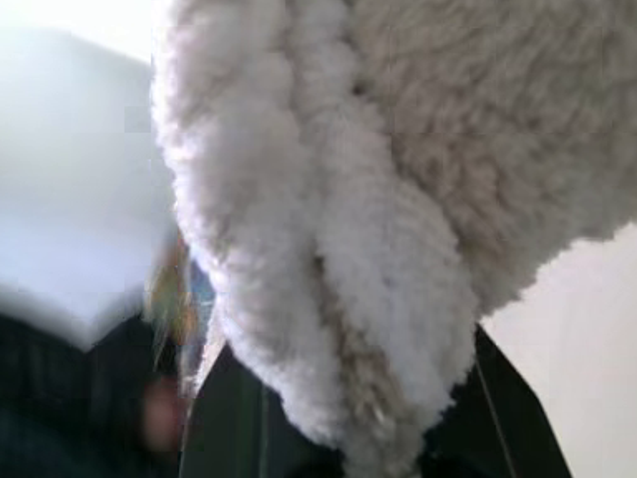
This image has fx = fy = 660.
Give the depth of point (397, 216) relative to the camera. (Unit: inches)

2.4 in

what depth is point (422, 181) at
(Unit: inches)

2.6 in

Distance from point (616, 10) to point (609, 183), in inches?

0.7 in

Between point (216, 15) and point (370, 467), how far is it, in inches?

1.9 in

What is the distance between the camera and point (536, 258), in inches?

2.7 in

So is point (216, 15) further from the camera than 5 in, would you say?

no

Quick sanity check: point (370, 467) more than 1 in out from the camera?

yes

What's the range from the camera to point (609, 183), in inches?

2.8 in

